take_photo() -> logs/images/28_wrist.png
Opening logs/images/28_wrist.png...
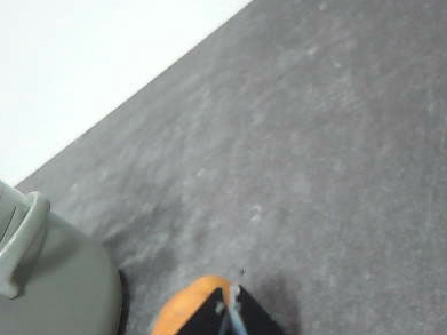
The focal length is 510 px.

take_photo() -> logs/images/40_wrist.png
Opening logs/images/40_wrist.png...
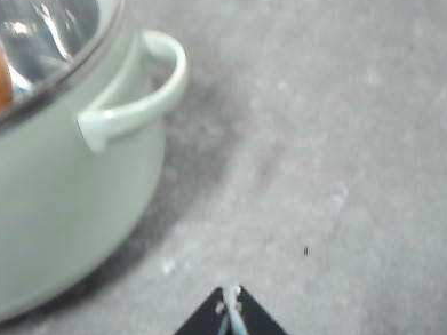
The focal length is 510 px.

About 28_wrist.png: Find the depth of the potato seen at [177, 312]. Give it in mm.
about 247 mm
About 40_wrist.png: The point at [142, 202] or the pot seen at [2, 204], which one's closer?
the pot seen at [2, 204]
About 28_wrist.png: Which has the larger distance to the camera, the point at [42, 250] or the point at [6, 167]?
the point at [6, 167]
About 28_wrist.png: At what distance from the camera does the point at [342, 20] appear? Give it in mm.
about 501 mm
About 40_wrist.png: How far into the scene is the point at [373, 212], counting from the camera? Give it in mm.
about 336 mm
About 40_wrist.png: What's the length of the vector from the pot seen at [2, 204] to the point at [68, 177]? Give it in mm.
about 32 mm
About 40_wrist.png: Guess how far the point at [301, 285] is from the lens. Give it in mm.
about 304 mm
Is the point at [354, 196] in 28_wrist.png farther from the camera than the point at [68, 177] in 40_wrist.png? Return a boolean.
true
